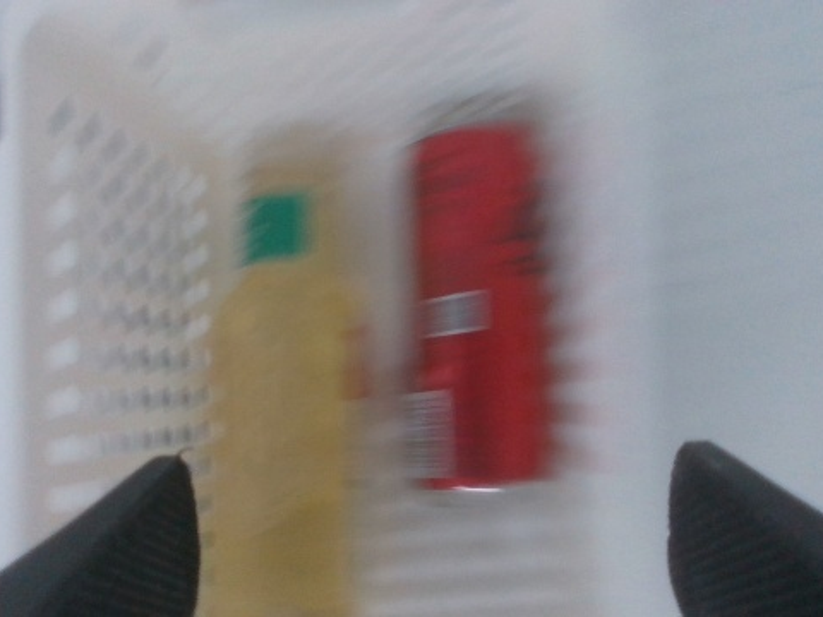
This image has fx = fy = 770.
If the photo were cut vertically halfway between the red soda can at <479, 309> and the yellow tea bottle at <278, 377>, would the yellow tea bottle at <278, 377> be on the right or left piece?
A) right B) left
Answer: B) left
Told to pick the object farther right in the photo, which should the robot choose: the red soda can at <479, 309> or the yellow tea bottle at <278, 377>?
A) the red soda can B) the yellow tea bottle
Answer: A) the red soda can
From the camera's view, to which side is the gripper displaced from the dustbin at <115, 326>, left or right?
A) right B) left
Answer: A) right
